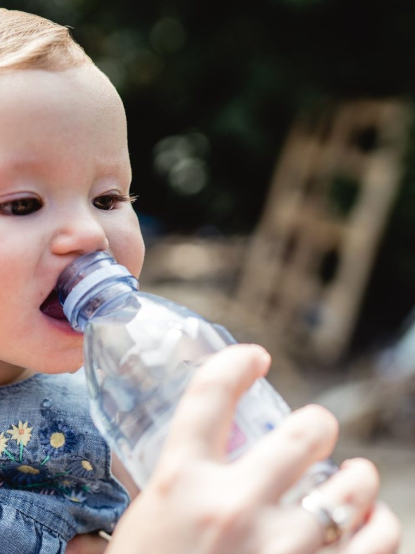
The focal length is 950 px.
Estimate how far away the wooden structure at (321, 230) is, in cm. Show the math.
Endpoints: (394, 98), (310, 355)
Physical size ~ 35.9 cm
Size in pixels = sqrt((394 - 310)**2 + (355 - 98)**2) = 270 px
Distance from the camera = focal length * physical size / size in pixels = 950 * 35.9 / 270 = 126.3 cm
